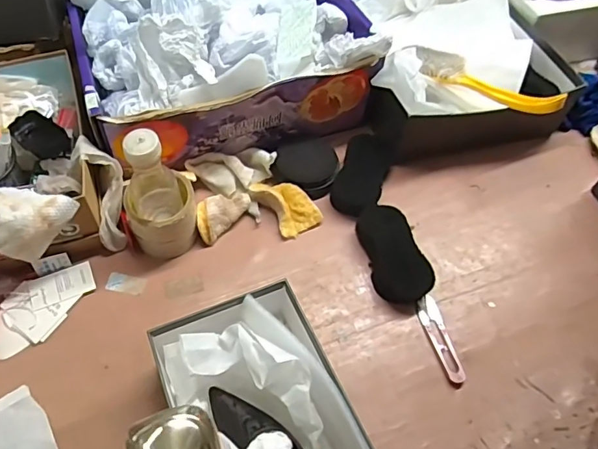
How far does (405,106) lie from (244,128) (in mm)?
212

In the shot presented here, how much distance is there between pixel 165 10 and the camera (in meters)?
0.61

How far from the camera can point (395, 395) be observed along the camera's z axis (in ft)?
1.85

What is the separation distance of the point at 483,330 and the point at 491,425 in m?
0.10

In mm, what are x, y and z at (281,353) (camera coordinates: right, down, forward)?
(-21, 123, 480)

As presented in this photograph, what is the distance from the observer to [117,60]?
61.2 cm

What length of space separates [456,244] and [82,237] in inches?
18.98

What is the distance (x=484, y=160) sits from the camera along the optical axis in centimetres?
76.1

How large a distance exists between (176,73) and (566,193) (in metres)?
0.55

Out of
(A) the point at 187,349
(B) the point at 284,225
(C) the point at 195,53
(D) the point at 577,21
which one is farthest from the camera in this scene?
(D) the point at 577,21

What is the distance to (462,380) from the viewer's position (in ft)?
1.87

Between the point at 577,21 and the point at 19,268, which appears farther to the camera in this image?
the point at 577,21

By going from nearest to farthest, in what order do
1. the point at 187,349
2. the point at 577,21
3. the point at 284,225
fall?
the point at 187,349 → the point at 284,225 → the point at 577,21

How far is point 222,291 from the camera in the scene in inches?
23.80

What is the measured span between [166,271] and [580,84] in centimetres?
60.7

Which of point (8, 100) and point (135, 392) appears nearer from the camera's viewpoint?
point (135, 392)

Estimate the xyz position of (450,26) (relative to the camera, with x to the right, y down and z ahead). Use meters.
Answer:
(0.256, -0.346, 0.879)

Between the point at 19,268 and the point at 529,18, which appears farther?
the point at 529,18

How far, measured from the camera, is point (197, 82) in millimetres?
592

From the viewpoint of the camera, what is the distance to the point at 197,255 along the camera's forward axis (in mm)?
632

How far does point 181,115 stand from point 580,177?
21.79 inches

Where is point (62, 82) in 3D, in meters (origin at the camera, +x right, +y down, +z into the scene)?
(-0.370, -0.222, 0.695)

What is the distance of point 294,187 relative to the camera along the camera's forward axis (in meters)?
0.65
